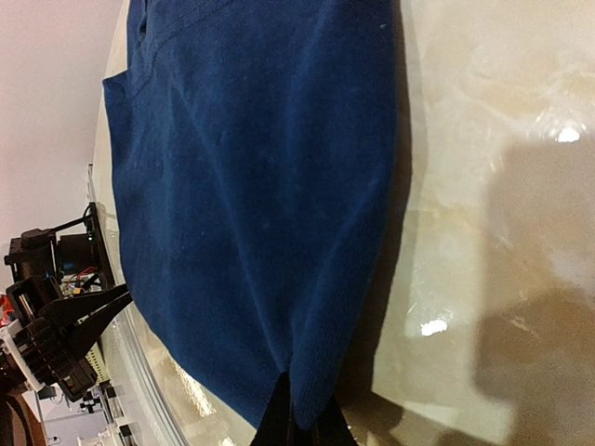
- depth at the surface at column 71, row 118 (m): 0.463
- sensor-to-surface at column 259, row 72 distance (m): 0.102
- further back: the surface at column 93, row 69 or the surface at column 385, row 206: surface at column 93, row 69
- the surface at column 173, row 71 camera range (m): 0.147
- the surface at column 384, row 30 z distance from camera (m): 0.070
- the surface at column 364, row 25 z distance from camera (m): 0.071
